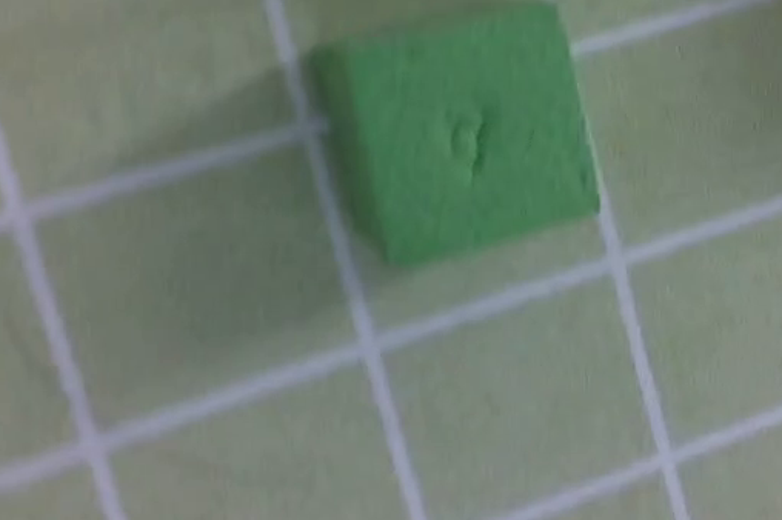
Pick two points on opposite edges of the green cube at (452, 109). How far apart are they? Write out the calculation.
Actual span ~ 3.5 cm
Opposite edges: (432, 23), (484, 244)
Span in pixels = sqrt((484 - 432)**2 + (244 - 23)**2) = 227 px
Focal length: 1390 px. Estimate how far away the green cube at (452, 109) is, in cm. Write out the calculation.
Distance from the camera = focal length * actual span / span in pixels = 1390 * 3.5 / 227 = 21.4 cm
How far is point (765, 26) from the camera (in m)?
0.258
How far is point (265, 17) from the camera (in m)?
0.231
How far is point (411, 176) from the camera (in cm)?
20.7
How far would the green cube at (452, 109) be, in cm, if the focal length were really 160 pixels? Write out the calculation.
Distance from the camera = focal length * actual span / span in pixels = 160 * 3.5 / 227 = 2.5 cm
